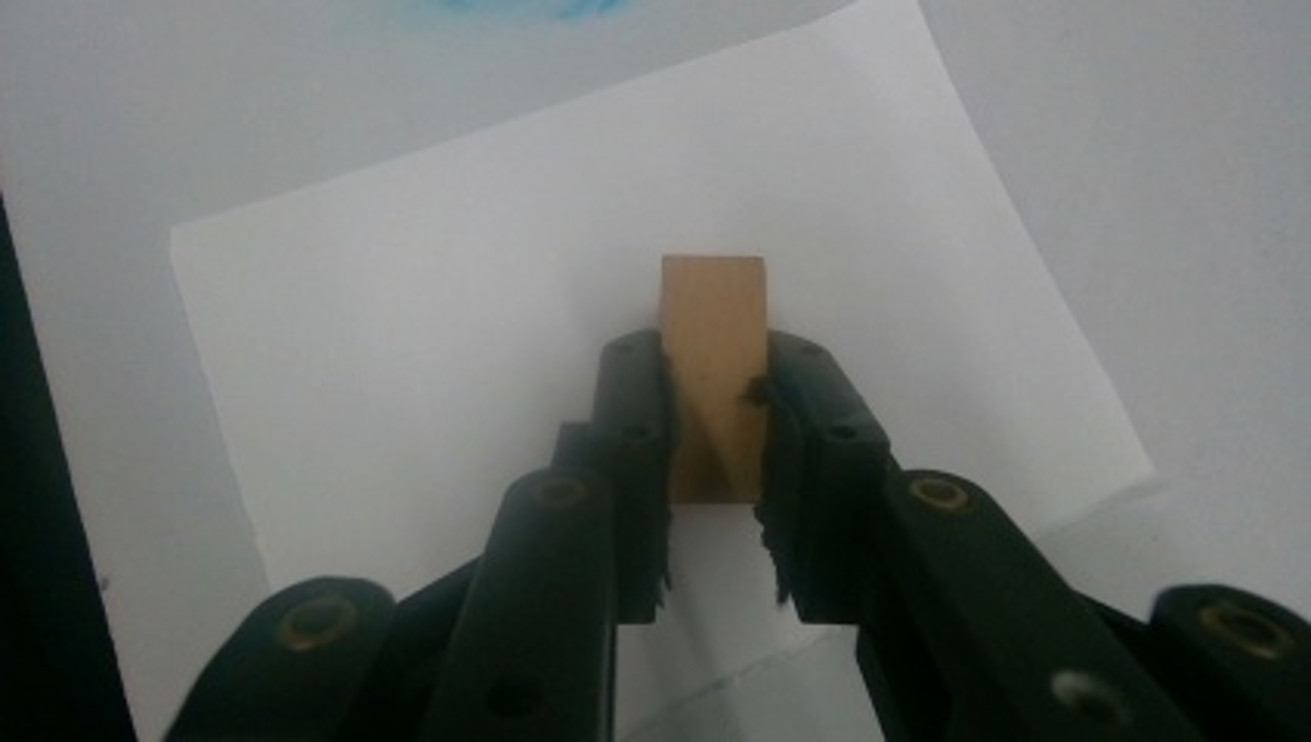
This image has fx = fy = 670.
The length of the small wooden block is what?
3.4 centimetres.
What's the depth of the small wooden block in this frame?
9.3 centimetres.
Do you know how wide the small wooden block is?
1.2 centimetres.
